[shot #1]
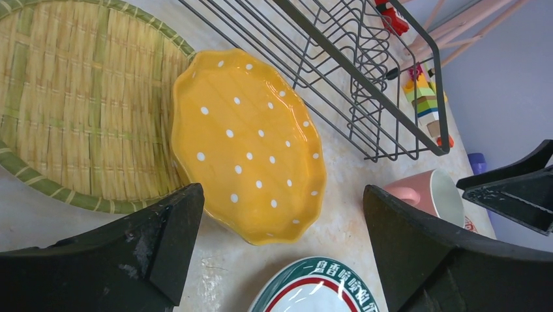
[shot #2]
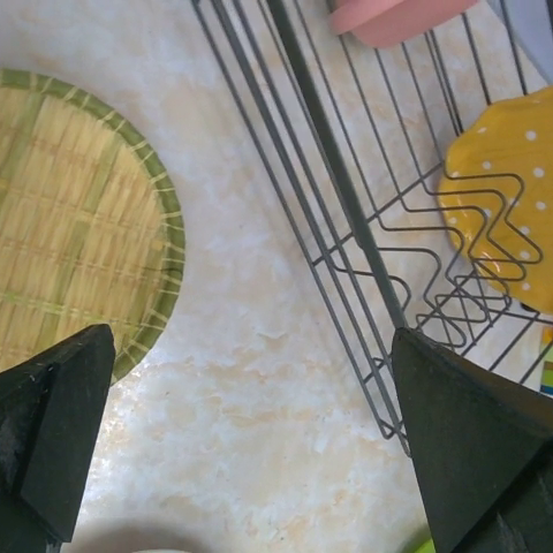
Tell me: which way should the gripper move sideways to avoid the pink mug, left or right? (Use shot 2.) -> Left.
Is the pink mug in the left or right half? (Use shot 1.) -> Right.
